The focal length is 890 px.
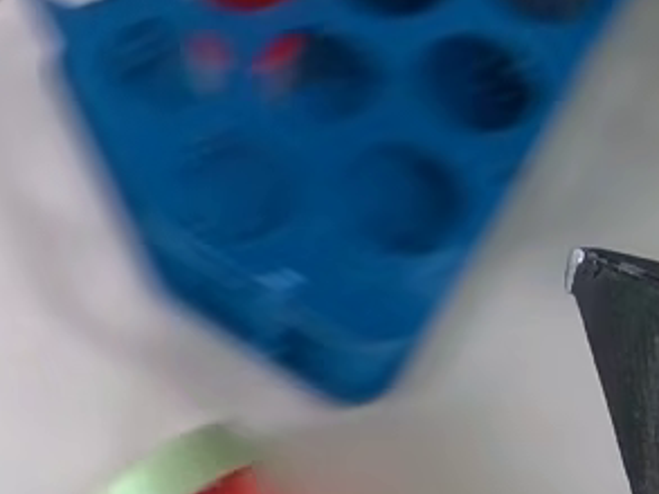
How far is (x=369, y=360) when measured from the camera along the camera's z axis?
0.705 ft

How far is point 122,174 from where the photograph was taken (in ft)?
0.62

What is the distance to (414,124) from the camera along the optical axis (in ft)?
0.65

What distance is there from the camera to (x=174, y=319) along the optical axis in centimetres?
22.2

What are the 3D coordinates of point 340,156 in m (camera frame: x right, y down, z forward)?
(0.002, -0.020, 0.193)

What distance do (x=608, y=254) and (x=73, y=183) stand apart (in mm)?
167

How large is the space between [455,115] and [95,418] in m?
0.11

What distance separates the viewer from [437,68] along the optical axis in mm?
211

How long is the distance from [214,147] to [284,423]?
0.07 metres

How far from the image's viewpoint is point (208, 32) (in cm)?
20.2

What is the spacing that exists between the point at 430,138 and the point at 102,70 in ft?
0.25

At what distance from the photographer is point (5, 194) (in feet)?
0.76

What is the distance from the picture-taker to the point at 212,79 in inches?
7.88

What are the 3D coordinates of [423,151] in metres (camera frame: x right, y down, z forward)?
(0.020, -0.021, 0.197)

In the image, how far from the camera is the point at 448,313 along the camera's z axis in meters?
0.23

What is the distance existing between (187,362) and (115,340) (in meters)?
0.02

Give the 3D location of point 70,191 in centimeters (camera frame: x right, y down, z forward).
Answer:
(-7.0, -1.5, 23.4)
